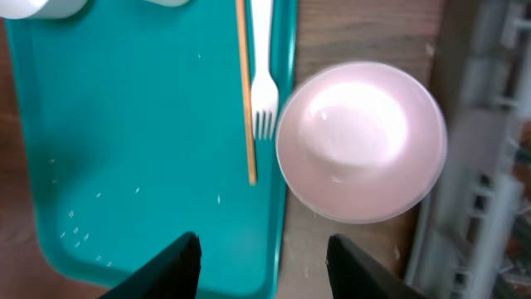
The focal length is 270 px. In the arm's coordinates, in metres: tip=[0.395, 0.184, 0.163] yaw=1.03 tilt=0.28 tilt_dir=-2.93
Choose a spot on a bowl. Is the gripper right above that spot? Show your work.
Bowl: pixel (362, 141)
Spot straight below the gripper: (295, 156)
Error right in the picture: about 0.054 m
Error up in the picture: about 0.010 m
Picture right, in the arm's axes = (cos(yaw), sin(yaw)) = (cos(1.03), sin(1.03)) = (0.515, 0.857)
Picture up, in the arm's axes = (-sin(yaw), cos(yaw)) = (-0.857, 0.515)
Move = error right * picture right + error up * picture up = 0.054 * (0.515, 0.857) + 0.010 * (-0.857, 0.515) = (0.019, 0.051) m
Target = tip + move = (0.395, 0.184) + (0.019, 0.051) = (0.414, 0.235) m
Length of the move = sqrt(0.019^2 + 0.051^2) = 0.054 m
Lined up (within 0.02 m)? 0.054 >= 0.02, so no
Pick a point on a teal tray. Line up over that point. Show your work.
Teal tray: pixel (126, 69)
Spot straight below the gripper: (295, 156)
Error right in the picture: about -0.175 m
Error up in the picture: about 0.072 m
Picture right, in the arm's axes = (cos(yaw), sin(yaw)) = (cos(1.03), sin(1.03)) = (0.515, 0.857)
Picture up, in the arm's axes = (-sin(yaw), cos(yaw)) = (-0.857, 0.515)
Move = error right * picture right + error up * picture up = -0.175 * (0.515, 0.857) + 0.072 * (-0.857, 0.515) = (-0.152, -0.113) m
Target = tip + move = (0.395, 0.184) + (-0.152, -0.113) = (0.243, 0.071) m
Length of the move = sqrt((-0.152)^2 + (-0.113)^2) = 0.189 m
Lined up already (within 0.02 m)? 0.189 >= 0.02, so no
